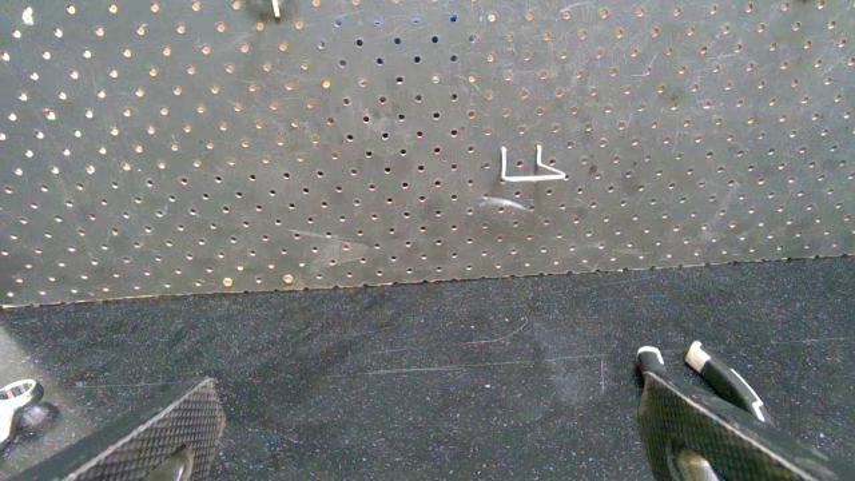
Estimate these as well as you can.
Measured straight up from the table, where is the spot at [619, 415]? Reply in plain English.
Its height is 0.000 m.
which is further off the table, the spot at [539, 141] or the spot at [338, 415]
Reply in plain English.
The spot at [539, 141] is higher.
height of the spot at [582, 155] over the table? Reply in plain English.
It's 0.108 m up.
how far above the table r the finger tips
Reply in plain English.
The tips are 0.152 m up.
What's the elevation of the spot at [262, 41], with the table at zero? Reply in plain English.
It's 0.198 m up.
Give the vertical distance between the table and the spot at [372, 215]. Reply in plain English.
It's 0.066 m up.
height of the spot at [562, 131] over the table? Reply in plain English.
It's 0.127 m up.
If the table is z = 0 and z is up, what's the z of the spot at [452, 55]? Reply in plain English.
It's 0.185 m up.
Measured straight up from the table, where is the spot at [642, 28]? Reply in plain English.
It's 0.197 m up.
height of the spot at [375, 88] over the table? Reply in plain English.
Its height is 0.165 m.
